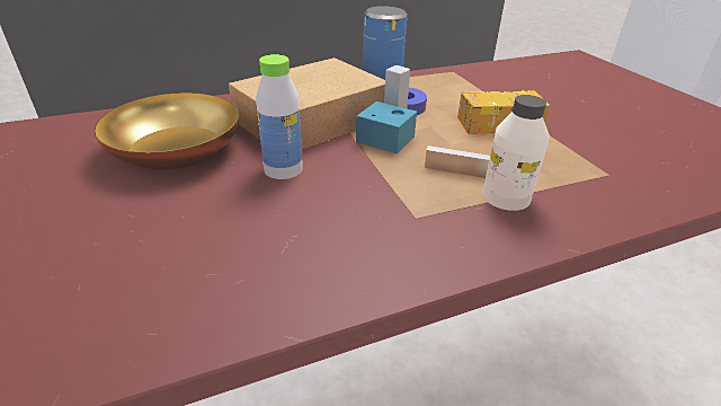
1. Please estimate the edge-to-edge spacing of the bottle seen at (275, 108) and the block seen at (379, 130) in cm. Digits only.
8.9
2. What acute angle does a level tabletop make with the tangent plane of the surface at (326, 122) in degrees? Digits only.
90
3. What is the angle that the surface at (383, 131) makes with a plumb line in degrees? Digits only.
0
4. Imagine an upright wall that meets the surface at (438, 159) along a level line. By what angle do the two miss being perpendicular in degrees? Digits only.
90
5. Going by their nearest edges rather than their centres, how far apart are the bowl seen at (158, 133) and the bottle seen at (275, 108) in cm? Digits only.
4.1
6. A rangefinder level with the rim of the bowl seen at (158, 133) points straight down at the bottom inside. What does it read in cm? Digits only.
3.7
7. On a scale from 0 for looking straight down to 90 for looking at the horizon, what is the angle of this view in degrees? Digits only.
54
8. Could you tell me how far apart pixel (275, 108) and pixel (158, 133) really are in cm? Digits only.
21.5
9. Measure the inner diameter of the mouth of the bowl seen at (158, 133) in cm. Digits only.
16.2
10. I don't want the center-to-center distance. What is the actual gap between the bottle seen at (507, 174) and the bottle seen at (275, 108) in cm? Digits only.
21.3
